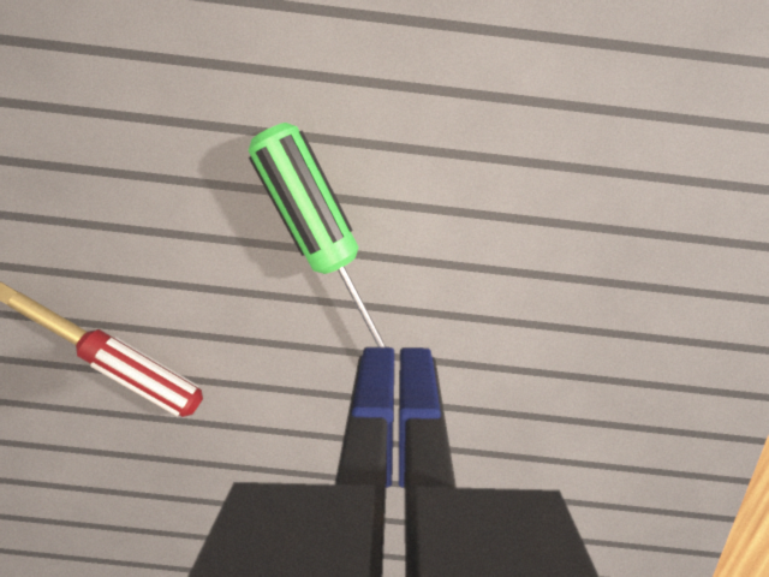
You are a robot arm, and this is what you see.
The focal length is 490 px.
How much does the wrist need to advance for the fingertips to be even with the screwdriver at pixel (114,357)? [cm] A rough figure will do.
9 centimetres

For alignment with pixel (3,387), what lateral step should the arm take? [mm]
182 millimetres left

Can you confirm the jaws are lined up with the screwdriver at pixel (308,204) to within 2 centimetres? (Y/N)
N

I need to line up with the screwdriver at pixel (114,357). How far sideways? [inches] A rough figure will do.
5 inches left

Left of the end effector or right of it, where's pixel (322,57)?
left

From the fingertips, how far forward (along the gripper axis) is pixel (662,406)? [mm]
102 millimetres

